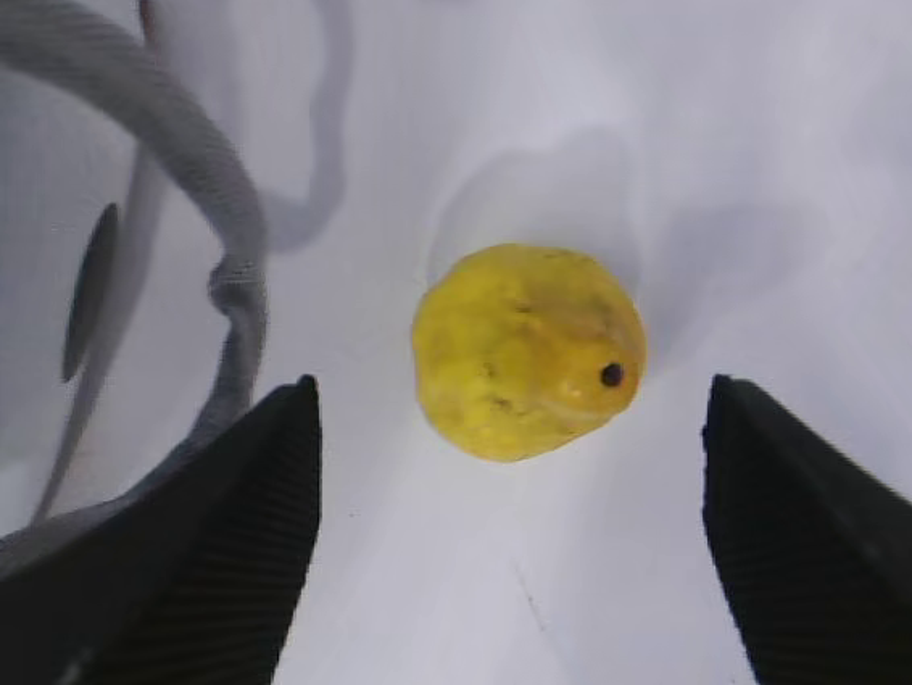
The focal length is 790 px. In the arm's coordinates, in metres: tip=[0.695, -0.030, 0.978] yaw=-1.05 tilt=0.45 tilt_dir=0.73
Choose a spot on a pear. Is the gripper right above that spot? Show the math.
Pear: at (530, 352)
Going straight down, the gripper lands at: (541, 360)
Error right in the picture ≈ -0.003 m
Error up in the picture ≈ 0.002 m
Picture right, in the arm's axes = (cos(yaw), sin(yaw)) = (cos(-1.05), sin(-1.05)) = (0.498, -0.867)
Picture up, in the arm's axes = (-sin(yaw), cos(yaw)) = (0.867, 0.498)
Move = error right × picture right + error up × picture up = -0.003 × (0.498, -0.867) + 0.002 × (0.867, 0.498) = (0.000, 0.004) m
Goal = tip + move = (0.695, -0.030) + (0.000, 0.004) = (0.695, -0.026) m
Distance to move = √(0.000² + 0.004²) = 0.004 m
Lined up (within 0.02 m)? 0.004 < 0.02, so yes
